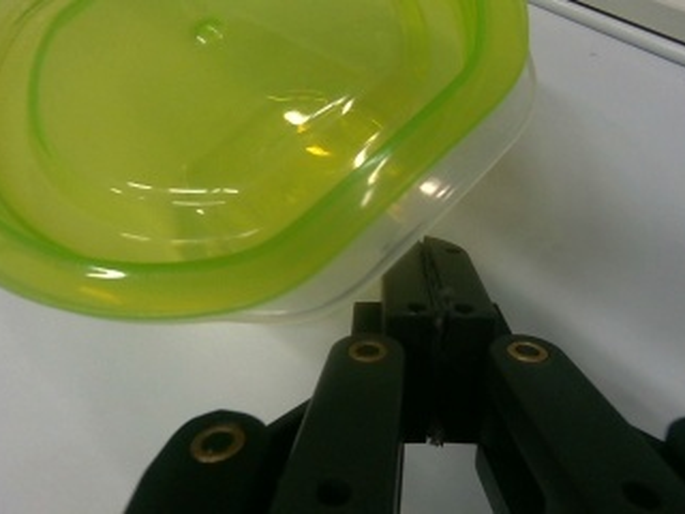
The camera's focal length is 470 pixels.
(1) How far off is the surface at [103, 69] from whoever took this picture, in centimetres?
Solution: 16.9
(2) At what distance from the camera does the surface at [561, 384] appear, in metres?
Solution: 0.062
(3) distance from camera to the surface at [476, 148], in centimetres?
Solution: 11.7
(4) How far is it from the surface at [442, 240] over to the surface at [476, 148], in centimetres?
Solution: 3.0
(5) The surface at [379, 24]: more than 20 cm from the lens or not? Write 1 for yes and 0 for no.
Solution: 0
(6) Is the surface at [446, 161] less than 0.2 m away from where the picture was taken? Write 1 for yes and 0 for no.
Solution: 1
